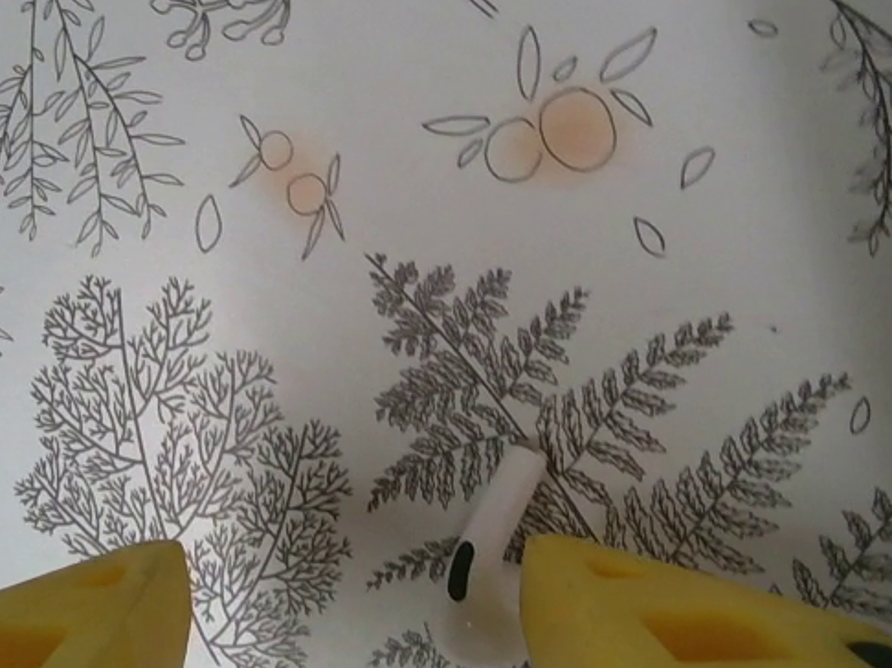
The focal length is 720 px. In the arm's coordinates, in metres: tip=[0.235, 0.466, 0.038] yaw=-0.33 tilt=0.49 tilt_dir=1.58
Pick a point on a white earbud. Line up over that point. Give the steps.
White earbud: pixel (481, 628)
Going straight down, the gripper lands at: (379, 521)
Error right in the picture ≈ 0.017 m
Error up in the picture ≈ -0.015 m
Picture right, in the arm's axes = (cos(yaw), sin(yaw)) = (cos(-0.33), sin(-0.33)) = (0.946, -0.324)
Picture up, in the arm's axes = (-sin(yaw), cos(yaw)) = (0.324, 0.946)
Move = error right · picture right + error up · picture up = 0.017 · (0.946, -0.324) + (-0.015) · (0.324, 0.946) = (0.011, -0.020) m
New position = tip + move = (0.235, 0.466) + (0.011, -0.020) = (0.246, 0.446) m
Length of the move = √(0.011² + (-0.020)²) = 0.023 m
Lined up to begin with (within 0.02 m)? 0.023 ≥ 0.02, so no
